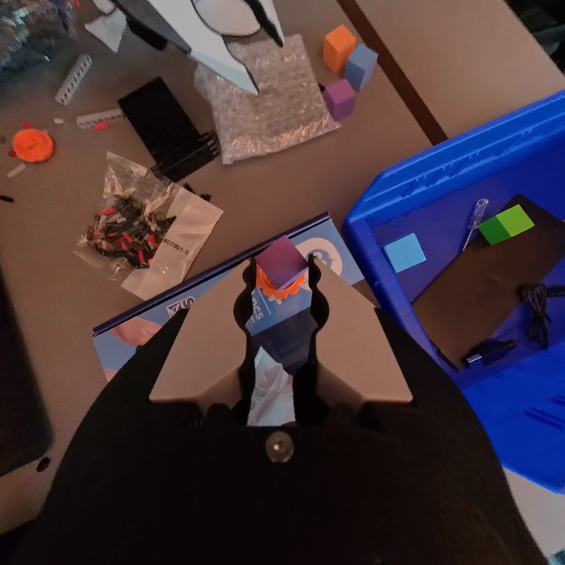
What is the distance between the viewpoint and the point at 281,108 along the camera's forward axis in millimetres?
259

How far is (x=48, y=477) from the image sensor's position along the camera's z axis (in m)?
0.23

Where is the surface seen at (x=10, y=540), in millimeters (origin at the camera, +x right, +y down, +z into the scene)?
(-255, 242, 222)

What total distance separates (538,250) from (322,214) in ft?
0.77

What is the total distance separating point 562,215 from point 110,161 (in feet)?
1.58

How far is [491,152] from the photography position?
0.20 m

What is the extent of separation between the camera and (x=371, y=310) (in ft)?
0.30

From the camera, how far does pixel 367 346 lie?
77 mm

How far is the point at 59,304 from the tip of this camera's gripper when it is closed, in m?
0.27

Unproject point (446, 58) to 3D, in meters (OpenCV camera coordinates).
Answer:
(0.198, -0.270, 0.286)

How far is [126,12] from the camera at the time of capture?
155 millimetres

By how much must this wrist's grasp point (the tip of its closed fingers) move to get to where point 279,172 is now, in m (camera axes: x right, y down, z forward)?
(-0.003, -0.111, 0.120)

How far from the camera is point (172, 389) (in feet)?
0.21

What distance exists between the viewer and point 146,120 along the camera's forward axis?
26.0cm

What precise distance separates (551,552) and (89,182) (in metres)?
0.59

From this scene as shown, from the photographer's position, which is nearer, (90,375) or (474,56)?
(90,375)

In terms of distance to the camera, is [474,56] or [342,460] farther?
[474,56]

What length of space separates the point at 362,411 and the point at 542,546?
0.33m

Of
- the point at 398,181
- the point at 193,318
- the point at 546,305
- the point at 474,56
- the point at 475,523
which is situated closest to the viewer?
the point at 475,523

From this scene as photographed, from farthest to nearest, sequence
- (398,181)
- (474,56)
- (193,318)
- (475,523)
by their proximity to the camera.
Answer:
(474,56) → (398,181) → (193,318) → (475,523)

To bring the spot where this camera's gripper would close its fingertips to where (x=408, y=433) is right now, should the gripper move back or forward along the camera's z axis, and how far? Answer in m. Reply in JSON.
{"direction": "back", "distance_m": 0.097}

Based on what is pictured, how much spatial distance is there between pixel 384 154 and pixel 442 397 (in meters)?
0.28

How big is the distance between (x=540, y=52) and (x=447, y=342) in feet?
1.20

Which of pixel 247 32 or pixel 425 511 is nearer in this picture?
pixel 425 511

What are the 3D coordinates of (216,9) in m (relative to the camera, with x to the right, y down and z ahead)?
(-0.084, -0.348, 0.302)

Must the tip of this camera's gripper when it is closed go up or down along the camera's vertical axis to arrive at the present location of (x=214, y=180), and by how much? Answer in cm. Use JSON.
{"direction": "up", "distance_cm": 10.3}

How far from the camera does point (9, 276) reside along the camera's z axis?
0.26 metres
